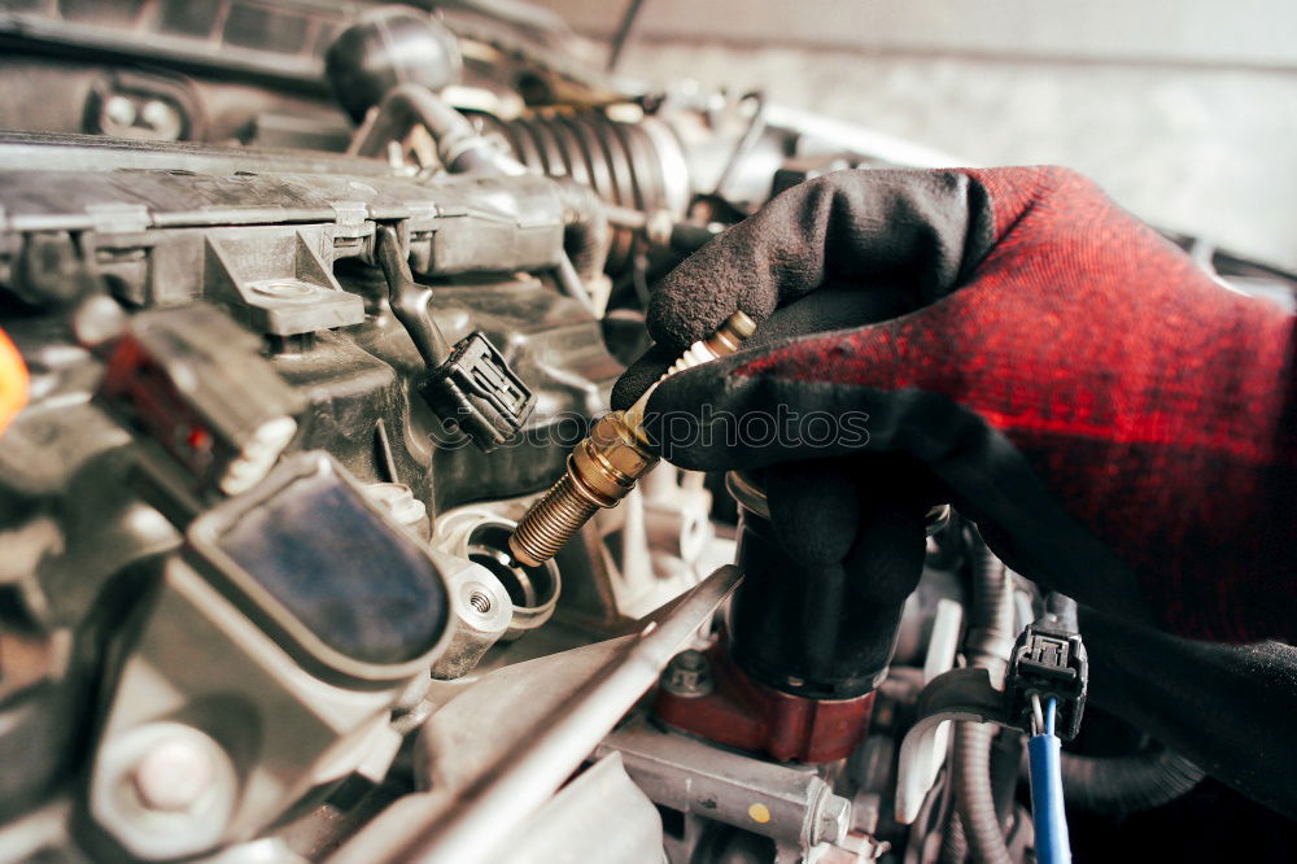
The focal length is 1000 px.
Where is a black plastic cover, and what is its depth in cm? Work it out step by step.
Position in the image: (333, 564)
Edges: (230, 502), (440, 637)
Span in the image = sqrt((440 - 230)^2 + (637 - 502)^2) = 250 px
Actual span: about 4.6 cm
Depth = focal length * actual span / span in the image = 1000 * 4.6 / 250 = 18.4 cm
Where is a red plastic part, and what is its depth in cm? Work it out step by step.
Position in the image: (768, 716)
Edges: (659, 698), (864, 734)
Span in the image = sqrt((864 - 659)^2 + (734 - 698)^2) = 208 px
Actual span: about 5.8 cm
Depth = focal length * actual span / span in the image = 1000 * 5.8 / 208 = 27.9 cm
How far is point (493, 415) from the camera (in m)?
0.27
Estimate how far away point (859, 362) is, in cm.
21.6
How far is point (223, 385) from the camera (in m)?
0.18
